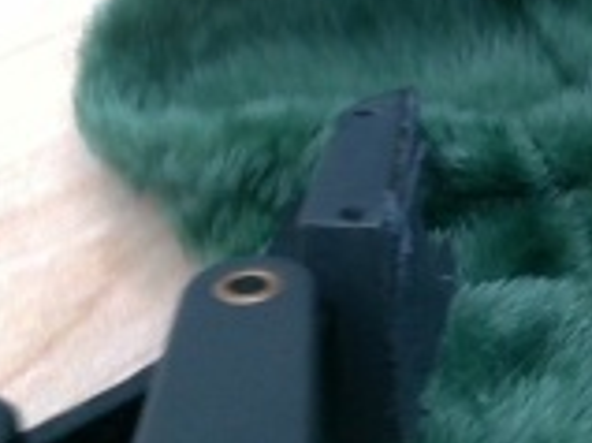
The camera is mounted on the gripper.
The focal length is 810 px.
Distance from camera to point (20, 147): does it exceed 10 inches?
No.
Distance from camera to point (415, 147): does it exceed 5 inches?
No.
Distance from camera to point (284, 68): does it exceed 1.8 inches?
Yes.
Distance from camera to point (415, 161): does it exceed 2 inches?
Yes.
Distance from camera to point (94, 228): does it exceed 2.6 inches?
Yes.
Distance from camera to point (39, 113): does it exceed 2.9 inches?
Yes.
